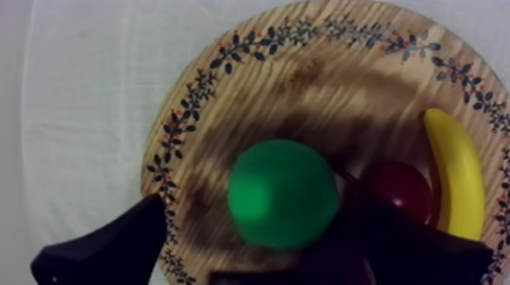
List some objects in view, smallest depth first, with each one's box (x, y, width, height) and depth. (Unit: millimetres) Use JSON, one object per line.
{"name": "yellow banana", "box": [424, 109, 60, 131], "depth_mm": 148}
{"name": "green ball", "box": [228, 140, 112, 109], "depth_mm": 152}
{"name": "dark red apple", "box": [364, 161, 69, 62], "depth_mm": 155}
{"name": "round wooden board", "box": [141, 1, 369, 283], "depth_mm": 189}

